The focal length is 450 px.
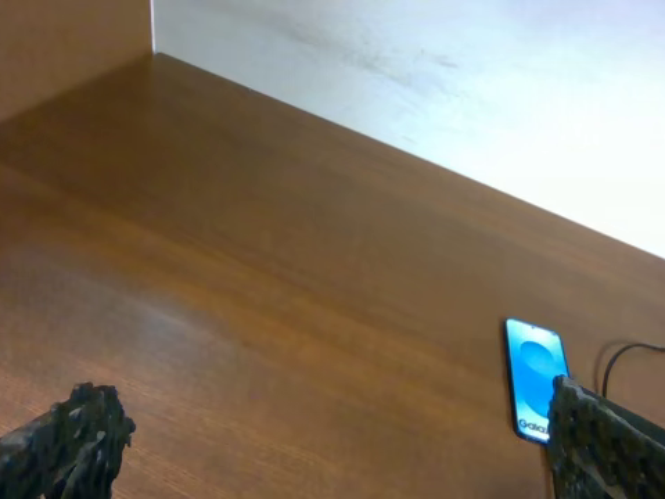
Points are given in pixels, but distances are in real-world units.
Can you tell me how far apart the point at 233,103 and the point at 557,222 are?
605mm

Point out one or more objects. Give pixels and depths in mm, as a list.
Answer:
- brown side panel [9,56]: 589 mm

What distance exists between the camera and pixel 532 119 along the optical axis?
0.721 meters

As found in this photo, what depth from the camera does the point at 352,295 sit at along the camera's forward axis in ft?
1.748

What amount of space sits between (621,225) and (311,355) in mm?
642

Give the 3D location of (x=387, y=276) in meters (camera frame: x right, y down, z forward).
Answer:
(0.070, 0.034, 0.572)

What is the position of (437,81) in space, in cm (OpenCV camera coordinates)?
(17.1, -27.4, 72.9)

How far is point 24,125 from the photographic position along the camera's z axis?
597 millimetres

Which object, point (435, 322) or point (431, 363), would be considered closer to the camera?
point (431, 363)

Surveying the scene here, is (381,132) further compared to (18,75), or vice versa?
(381,132)

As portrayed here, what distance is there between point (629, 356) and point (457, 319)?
24.8 centimetres

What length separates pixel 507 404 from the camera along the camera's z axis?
0.479m

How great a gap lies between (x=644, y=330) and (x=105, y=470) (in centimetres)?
73.9

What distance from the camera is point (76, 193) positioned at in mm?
534

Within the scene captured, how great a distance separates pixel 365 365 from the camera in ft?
1.535

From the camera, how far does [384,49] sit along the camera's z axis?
724 millimetres

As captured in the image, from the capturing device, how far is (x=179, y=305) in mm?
461

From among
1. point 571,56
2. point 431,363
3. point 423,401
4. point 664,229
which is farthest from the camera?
point 664,229
